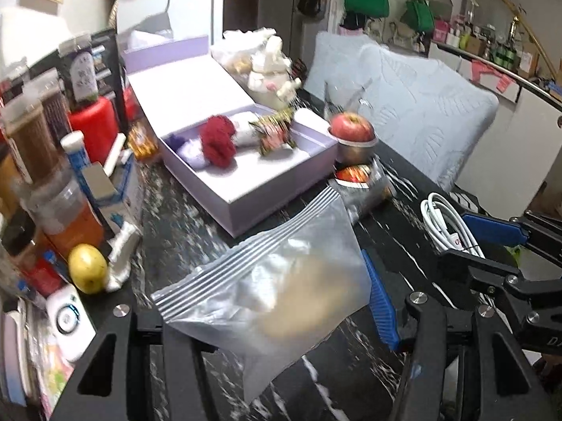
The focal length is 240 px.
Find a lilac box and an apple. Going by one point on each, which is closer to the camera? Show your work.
Lilac box: pixel (239, 196), depth ≈ 27.3 cm
Apple: pixel (347, 126), depth ≈ 39.6 cm
Depths: 27.3 < 39.6
Closer to the camera: lilac box
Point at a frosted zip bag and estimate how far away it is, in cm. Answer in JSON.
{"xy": [266, 302], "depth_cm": 7.3}
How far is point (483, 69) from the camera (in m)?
1.05
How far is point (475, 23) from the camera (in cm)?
123.6
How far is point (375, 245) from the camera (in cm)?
30.3
